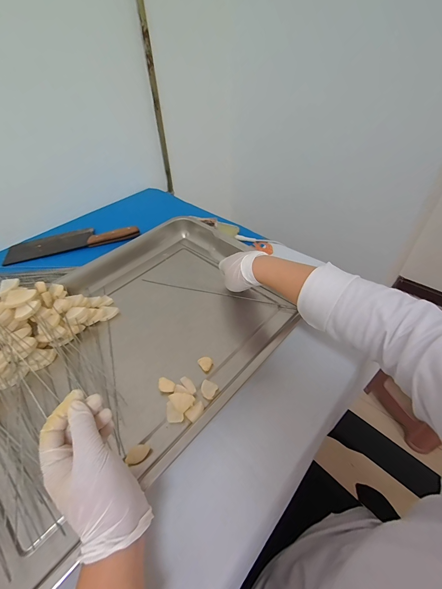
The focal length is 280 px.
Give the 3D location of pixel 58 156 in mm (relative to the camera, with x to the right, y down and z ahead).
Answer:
(-443, -377, 760)

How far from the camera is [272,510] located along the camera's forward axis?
329 mm

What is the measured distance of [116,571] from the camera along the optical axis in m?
0.217

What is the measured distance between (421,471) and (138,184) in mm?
977

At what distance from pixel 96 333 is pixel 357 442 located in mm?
488

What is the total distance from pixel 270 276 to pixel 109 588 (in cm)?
36.0

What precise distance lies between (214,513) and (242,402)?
127mm

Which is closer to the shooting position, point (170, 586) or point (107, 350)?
point (170, 586)

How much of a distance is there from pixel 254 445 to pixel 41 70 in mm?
921

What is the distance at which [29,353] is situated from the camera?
0.445 meters

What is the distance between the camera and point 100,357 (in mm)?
467

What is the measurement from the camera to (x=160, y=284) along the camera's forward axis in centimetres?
58.2

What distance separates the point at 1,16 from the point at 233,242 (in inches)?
27.01

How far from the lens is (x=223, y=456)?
356 millimetres

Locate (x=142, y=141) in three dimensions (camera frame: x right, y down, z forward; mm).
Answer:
(-241, -472, 859)

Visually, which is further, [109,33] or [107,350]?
[109,33]

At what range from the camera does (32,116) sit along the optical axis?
27.40 inches

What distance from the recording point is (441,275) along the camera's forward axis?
1.347 meters

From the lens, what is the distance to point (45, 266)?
0.637 m

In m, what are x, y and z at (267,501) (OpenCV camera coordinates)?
(0.056, 0.248, 0.334)

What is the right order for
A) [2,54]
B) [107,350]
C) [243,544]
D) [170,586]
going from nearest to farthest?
[170,586], [243,544], [107,350], [2,54]

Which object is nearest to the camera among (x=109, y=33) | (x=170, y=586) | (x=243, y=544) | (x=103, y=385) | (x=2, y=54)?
(x=170, y=586)

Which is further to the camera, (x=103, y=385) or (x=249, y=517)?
(x=103, y=385)
